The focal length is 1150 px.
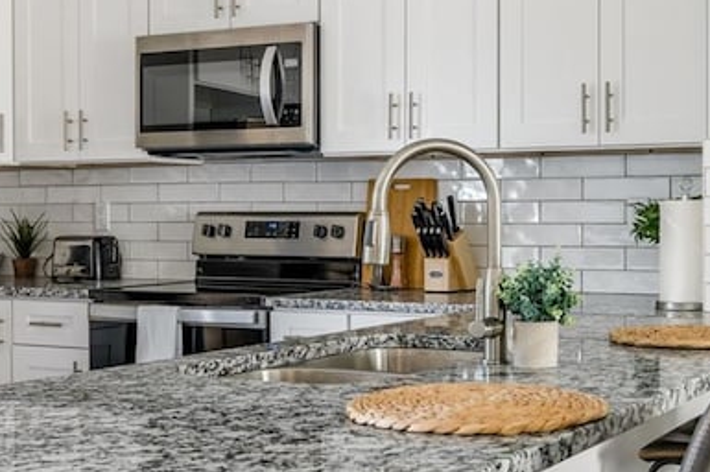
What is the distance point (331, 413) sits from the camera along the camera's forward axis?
4.75 ft

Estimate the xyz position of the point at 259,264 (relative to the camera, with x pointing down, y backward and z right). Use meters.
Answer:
(0.11, -4.51, -0.37)

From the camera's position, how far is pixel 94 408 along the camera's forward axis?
150 cm

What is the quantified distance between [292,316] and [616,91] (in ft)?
4.21

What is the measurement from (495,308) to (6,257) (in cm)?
372

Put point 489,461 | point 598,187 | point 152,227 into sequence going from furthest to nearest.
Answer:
point 152,227 → point 598,187 → point 489,461

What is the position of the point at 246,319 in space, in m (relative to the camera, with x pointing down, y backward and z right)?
(0.28, -3.88, -0.37)

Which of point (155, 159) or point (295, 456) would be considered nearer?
point (295, 456)

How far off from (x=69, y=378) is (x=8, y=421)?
0.39 metres

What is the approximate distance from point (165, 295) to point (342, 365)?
169 cm

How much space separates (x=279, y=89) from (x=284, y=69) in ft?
0.25

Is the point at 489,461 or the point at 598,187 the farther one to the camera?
the point at 598,187

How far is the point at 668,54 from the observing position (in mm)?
3592

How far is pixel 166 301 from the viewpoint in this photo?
4.03 meters

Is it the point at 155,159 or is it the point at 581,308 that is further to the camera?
the point at 155,159

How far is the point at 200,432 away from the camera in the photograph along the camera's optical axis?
131cm

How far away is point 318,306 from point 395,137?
0.69 metres

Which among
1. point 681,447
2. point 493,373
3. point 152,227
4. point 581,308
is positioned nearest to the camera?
point 493,373

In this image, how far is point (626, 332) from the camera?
2385 millimetres

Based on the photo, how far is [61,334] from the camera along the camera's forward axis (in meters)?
4.30

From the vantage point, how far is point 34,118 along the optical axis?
187 inches

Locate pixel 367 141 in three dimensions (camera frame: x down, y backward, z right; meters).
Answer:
(-0.34, -4.08, 0.05)

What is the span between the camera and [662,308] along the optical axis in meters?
3.33
